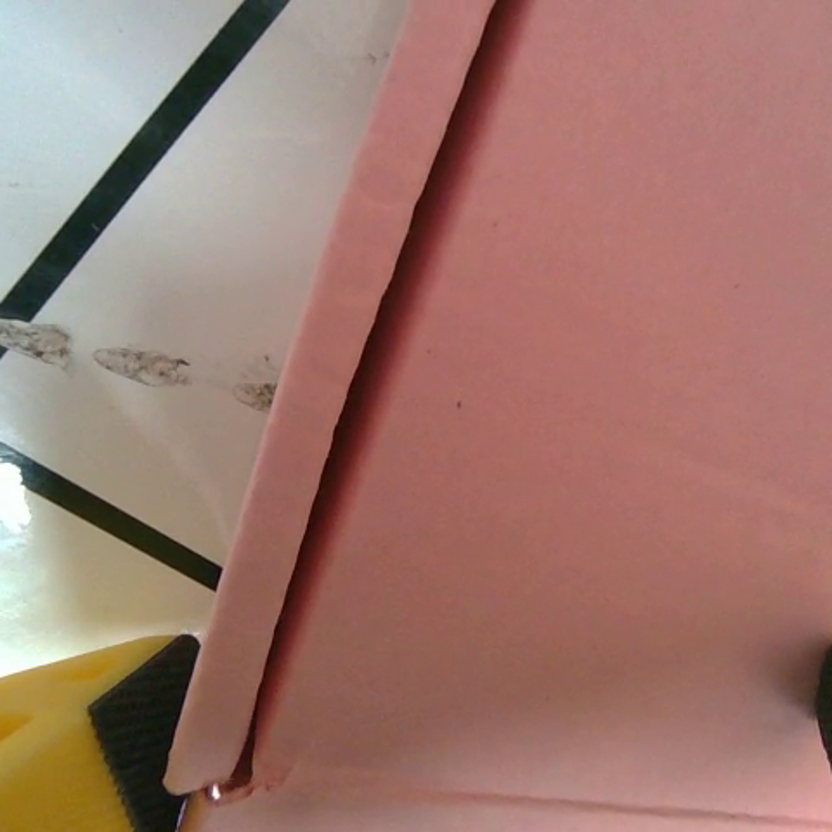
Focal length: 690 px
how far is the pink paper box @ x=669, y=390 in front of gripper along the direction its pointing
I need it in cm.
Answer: About 2.5 cm.
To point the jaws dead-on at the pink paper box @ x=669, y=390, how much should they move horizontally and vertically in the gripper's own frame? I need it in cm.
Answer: 2.3 cm right / 3.1 cm up.
